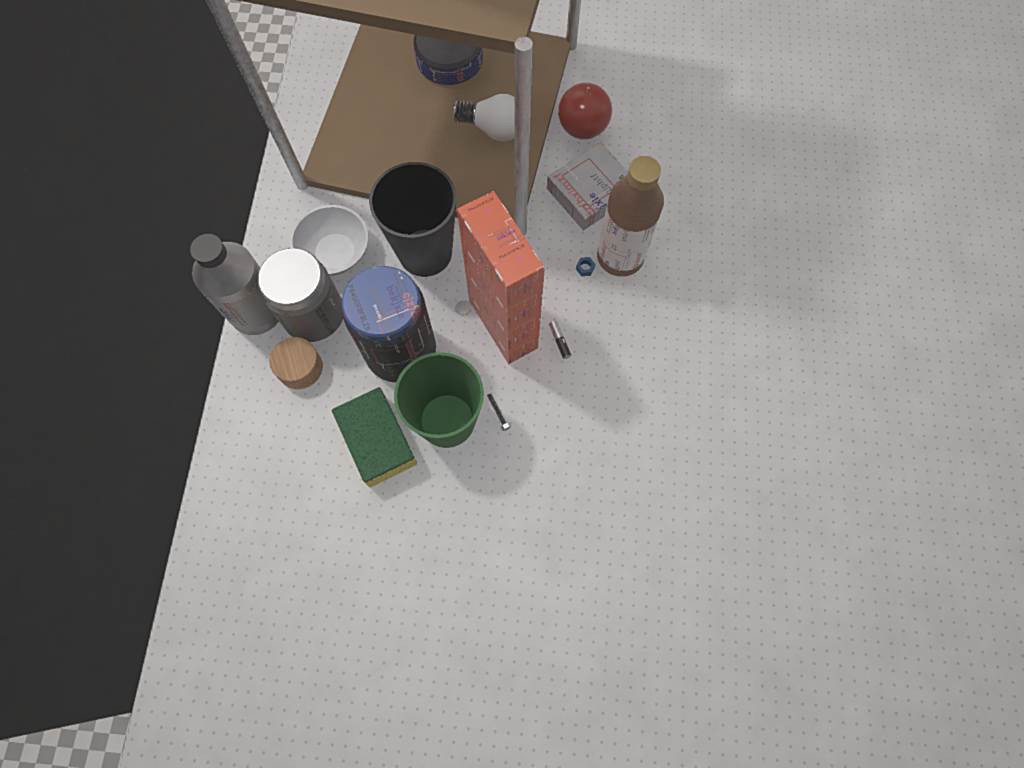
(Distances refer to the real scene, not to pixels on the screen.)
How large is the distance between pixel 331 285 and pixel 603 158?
352 mm

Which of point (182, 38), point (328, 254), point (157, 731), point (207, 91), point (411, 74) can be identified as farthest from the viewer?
point (207, 91)

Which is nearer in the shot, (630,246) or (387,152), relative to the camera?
(630,246)

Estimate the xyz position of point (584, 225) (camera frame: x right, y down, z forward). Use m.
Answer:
(0.084, -0.185, 0.851)

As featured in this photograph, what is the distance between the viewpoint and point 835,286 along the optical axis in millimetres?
839

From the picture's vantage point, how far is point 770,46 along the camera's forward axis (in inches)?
37.38

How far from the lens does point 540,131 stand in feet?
2.93

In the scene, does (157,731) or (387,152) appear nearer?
(157,731)

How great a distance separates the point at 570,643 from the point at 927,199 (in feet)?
2.19

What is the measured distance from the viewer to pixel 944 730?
0.69 meters

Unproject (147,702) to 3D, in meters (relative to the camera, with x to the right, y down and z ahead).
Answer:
(-0.349, 0.305, 0.700)

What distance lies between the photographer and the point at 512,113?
2.767 ft

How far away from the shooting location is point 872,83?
3.052ft

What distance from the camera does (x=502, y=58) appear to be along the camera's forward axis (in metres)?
0.93

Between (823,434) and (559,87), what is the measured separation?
530 mm

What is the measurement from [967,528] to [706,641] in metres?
0.30

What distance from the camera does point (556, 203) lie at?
34.45 inches
